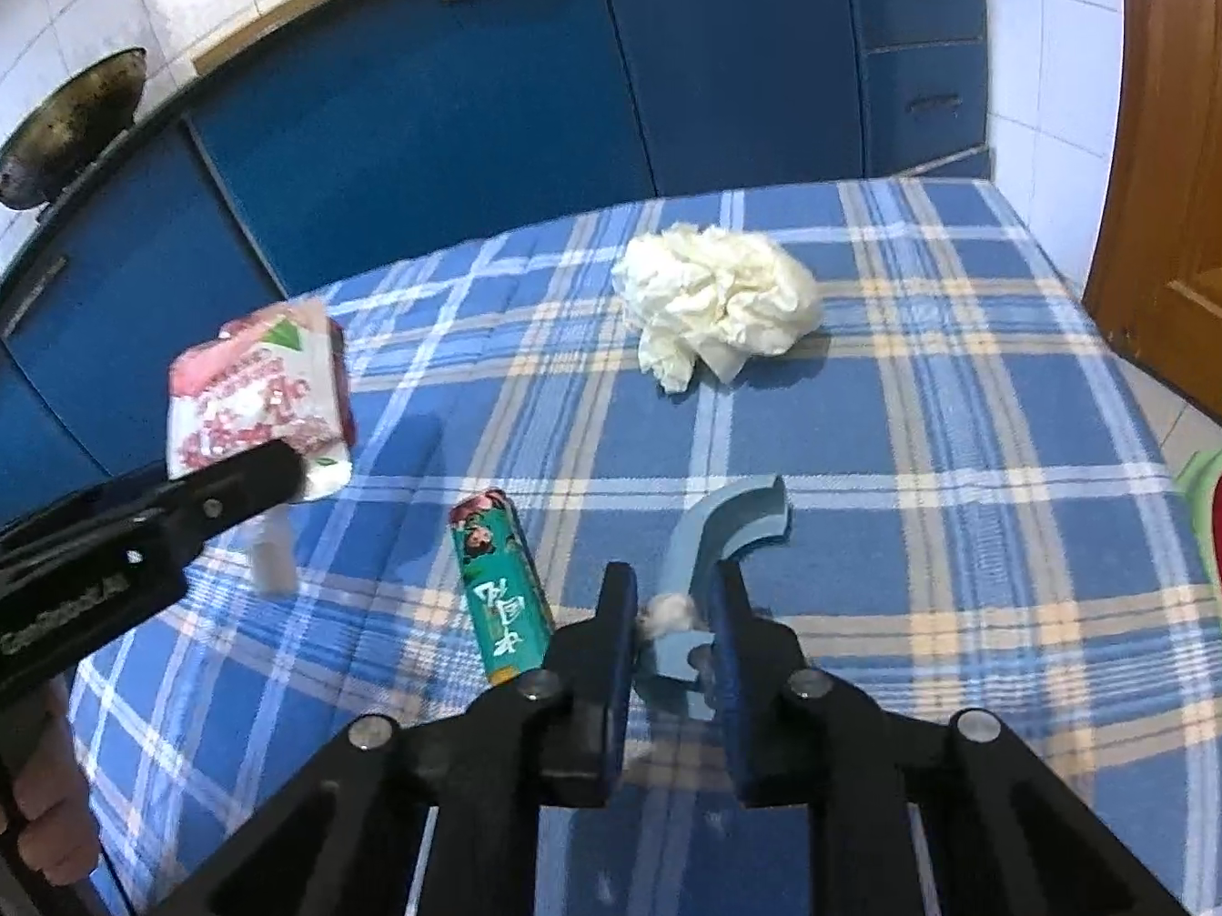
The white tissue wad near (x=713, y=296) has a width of 66 mm.
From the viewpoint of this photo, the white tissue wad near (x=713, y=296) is 186 mm away.
